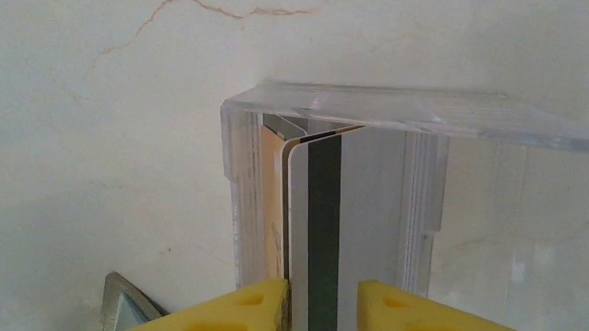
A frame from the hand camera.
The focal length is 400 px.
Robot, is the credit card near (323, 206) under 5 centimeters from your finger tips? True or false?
True.
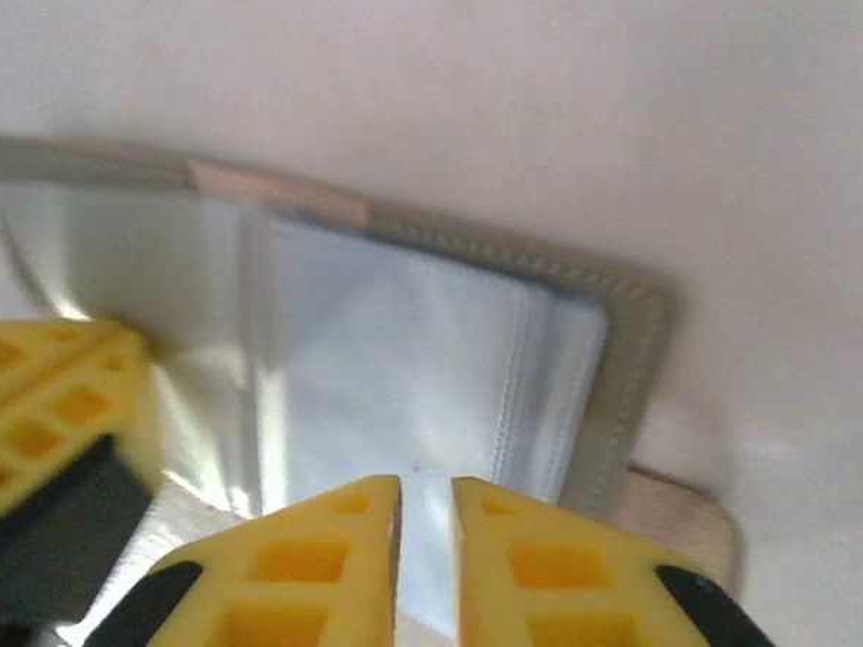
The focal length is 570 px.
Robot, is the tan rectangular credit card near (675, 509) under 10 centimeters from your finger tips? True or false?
True.
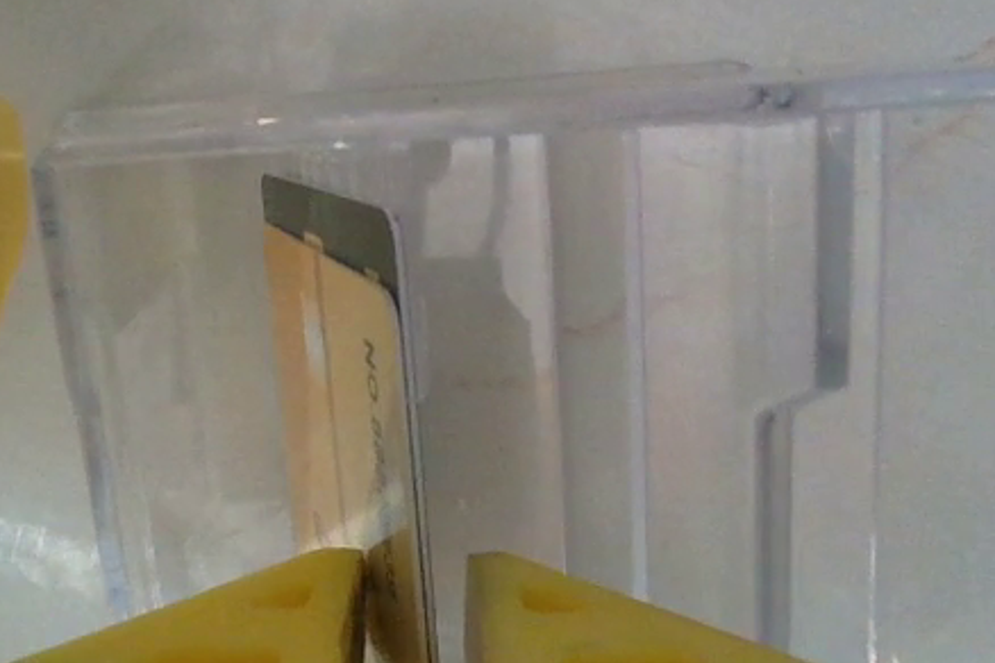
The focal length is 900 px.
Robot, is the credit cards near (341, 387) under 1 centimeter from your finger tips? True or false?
False.
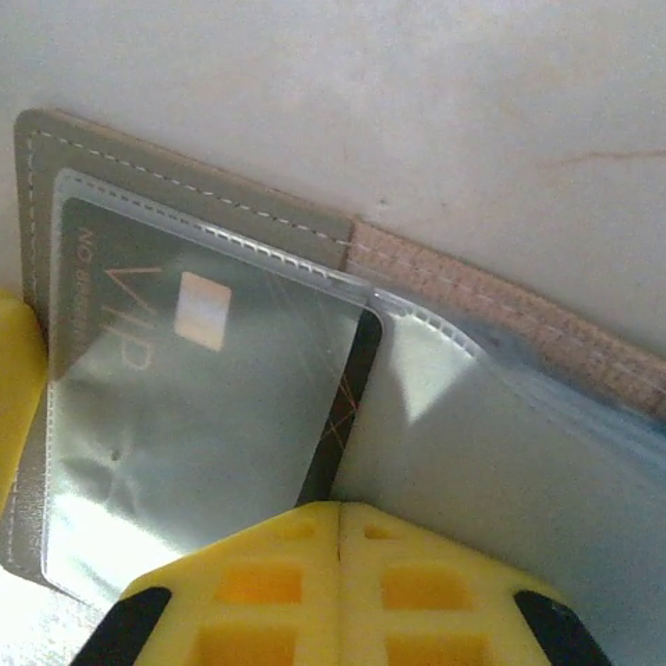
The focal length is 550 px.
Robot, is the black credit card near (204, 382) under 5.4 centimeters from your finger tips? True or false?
True.
